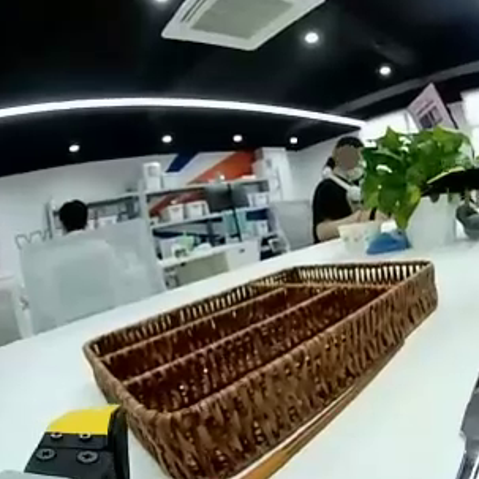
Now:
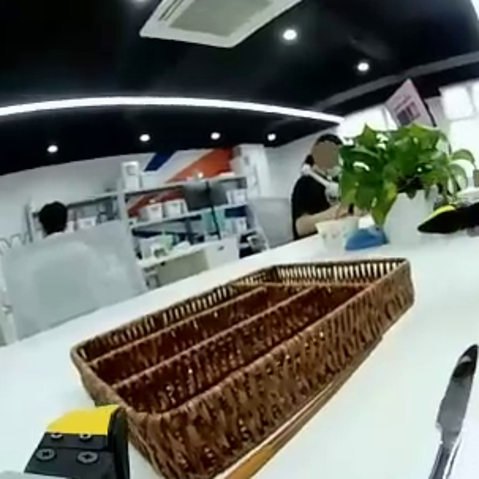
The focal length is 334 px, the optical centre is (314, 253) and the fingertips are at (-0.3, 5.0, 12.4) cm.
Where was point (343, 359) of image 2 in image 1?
[364, 362]
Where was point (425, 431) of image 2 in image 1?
[448, 439]
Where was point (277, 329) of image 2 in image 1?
[297, 330]
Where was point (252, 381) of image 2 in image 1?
[268, 382]
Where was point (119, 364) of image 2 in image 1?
[132, 360]
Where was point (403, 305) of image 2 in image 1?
[427, 309]
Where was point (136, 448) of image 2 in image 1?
[145, 447]
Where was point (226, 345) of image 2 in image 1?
[244, 345]
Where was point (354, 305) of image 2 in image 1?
[377, 307]
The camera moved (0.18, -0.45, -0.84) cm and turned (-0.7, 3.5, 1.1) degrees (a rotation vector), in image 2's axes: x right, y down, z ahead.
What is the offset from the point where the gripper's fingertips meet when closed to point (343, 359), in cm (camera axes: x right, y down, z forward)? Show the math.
Same point in image 1: (364, 362)
Lens distortion: small
Without the rotation = (364, 362) rotated by (0.7, -3.5, -1.1) degrees = (345, 356)
Disparity in y = 356 - 359 = -3 px, too small to triangulate
Estimated depth ≈ 27.2 cm
Right of the camera ≈ 2.5 cm
Down from the camera ≈ 9.0 cm
Offset = (right, down, depth) - fingertips = (2.5, 9.0, 27.2) - (-0.3, 5.0, 12.4) = (2.8, 4.0, 14.8) cm
Is that point where the fingertips would close? no
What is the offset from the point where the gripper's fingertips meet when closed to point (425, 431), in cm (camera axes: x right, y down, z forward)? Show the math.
Same point in image 1: (448, 439)
Lens distortion: too large to triangulate
Estimated depth ≈ 16.8 cm
Right of the camera ≈ 6.5 cm
Down from the camera ≈ 10.4 cm
Offset = (right, down, depth) - fingertips = (6.5, 10.4, 16.8) - (-0.3, 5.0, 12.4) = (6.8, 5.4, 4.4) cm
Is that point where the fingertips would close? no
